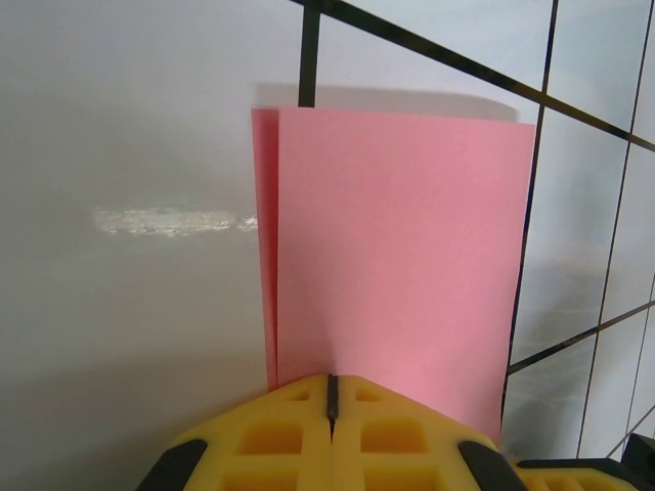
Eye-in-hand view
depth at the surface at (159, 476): 0.055m
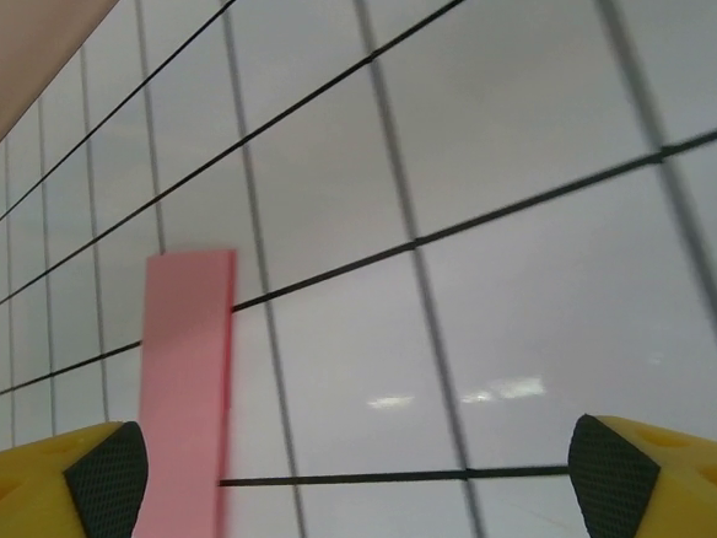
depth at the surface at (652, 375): 0.165m
